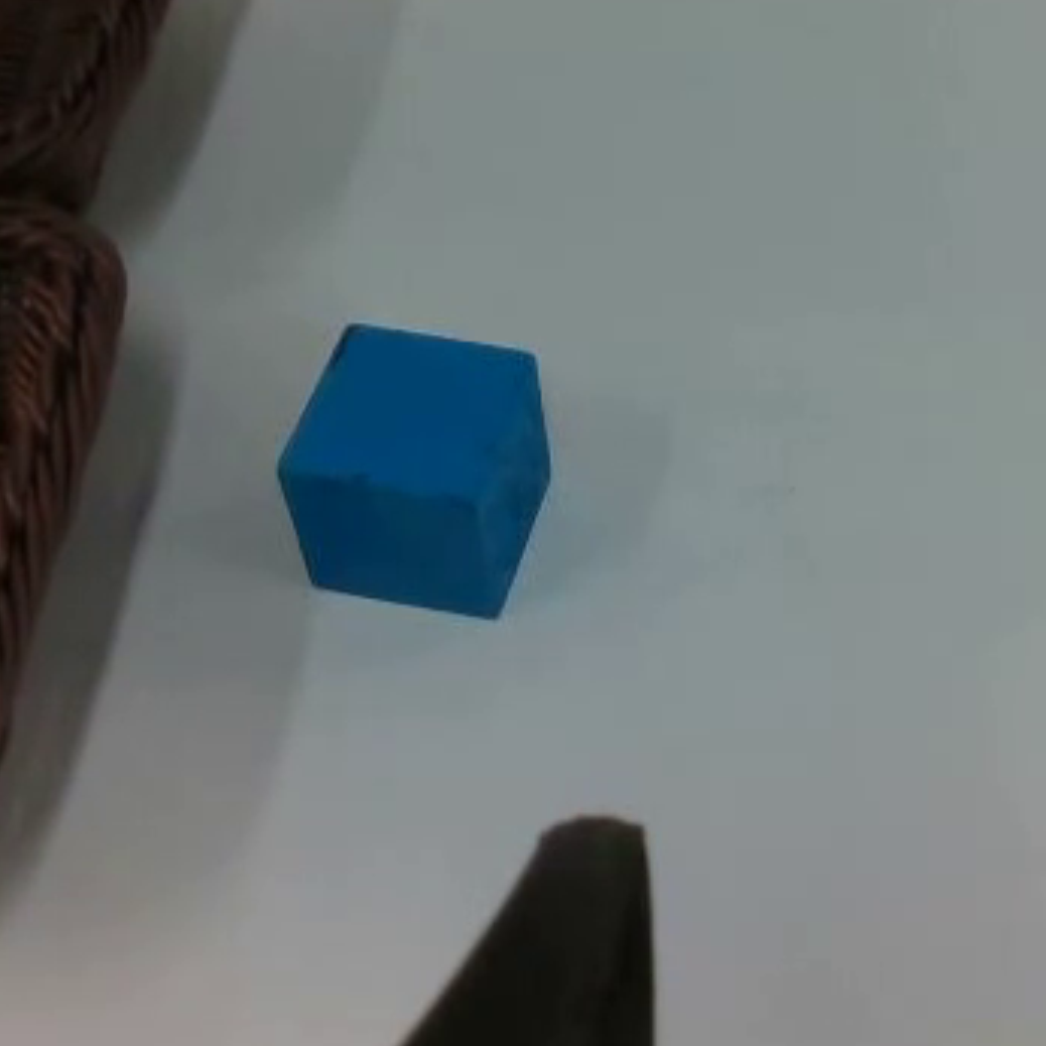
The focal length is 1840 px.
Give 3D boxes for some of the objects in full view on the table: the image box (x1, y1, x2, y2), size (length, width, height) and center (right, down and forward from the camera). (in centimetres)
blue cube: [278, 326, 550, 617], [5.3, 5.0, 5.0], [-2.2, -1.1, 46.9] cm

